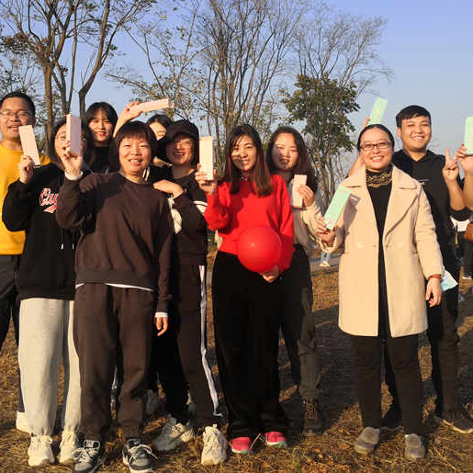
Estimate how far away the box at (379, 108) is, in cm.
348.0
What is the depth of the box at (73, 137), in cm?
288.0
